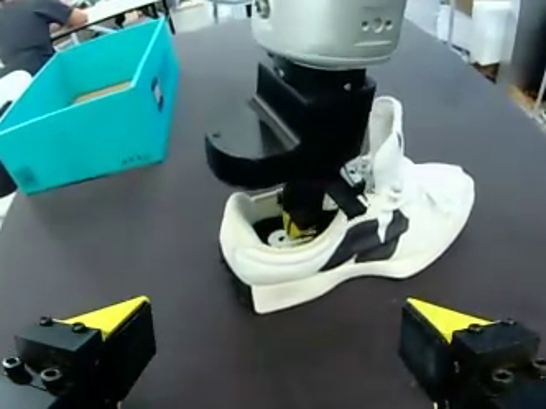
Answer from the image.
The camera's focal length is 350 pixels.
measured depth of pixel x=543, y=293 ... 0.295 m.
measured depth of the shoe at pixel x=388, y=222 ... 0.304 m.
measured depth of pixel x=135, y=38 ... 0.705 m.
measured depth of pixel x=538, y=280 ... 0.306 m.
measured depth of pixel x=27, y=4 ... 1.255 m.
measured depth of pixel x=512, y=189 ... 0.397 m.
